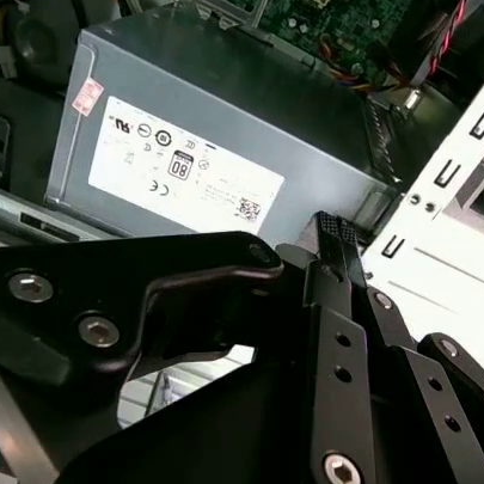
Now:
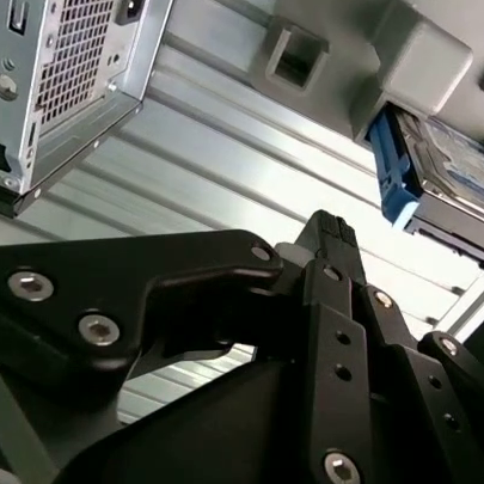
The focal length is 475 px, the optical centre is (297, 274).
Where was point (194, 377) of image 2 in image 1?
hidden
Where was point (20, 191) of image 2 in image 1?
hidden
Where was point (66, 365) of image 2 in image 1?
on the gripper
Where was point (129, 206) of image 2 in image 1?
hidden
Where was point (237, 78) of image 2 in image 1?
hidden
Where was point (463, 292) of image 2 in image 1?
out of view
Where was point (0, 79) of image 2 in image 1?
hidden
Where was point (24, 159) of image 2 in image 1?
hidden
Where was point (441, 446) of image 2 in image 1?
on the gripper
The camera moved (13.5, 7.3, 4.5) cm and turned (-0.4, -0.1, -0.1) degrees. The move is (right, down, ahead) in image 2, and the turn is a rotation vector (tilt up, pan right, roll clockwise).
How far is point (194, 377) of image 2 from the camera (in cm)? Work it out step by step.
Same point in image 1: hidden, so can't triangulate
Depth by eye ≈ 49.8 cm
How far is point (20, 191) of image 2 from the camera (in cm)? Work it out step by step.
Same point in image 1: hidden, so can't triangulate
Depth by eye ≈ 20.0 cm
